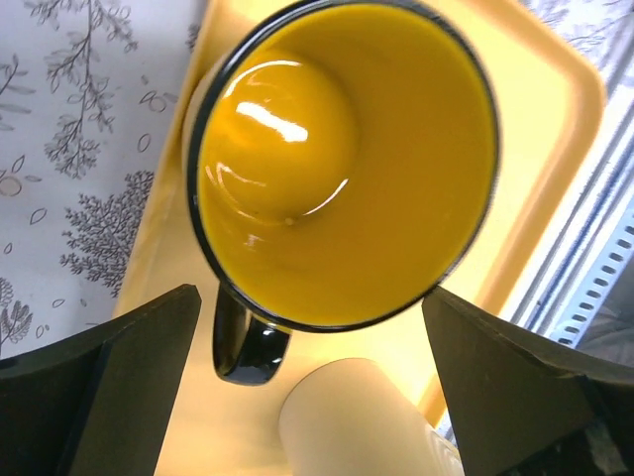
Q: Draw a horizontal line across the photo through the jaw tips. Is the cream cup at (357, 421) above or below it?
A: below
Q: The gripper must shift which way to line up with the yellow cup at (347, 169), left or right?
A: right
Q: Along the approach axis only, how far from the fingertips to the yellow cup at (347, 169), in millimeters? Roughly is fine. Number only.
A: 60
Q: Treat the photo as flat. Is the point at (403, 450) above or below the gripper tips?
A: below
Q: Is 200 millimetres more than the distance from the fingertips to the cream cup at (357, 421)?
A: yes
